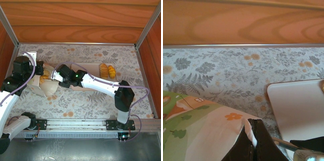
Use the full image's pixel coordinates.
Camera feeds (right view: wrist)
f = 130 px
From the viewpoint, point (316, 28) is farther than point (305, 73) by approximately 9.3 cm.
From the viewpoint, point (297, 23) is farther than point (192, 86) by approximately 15.8 cm.
From the viewpoint, point (239, 36) is farther than point (208, 14) by approximately 10.4 cm.
Point (218, 23) has a depth from the camera of 54.5 cm.
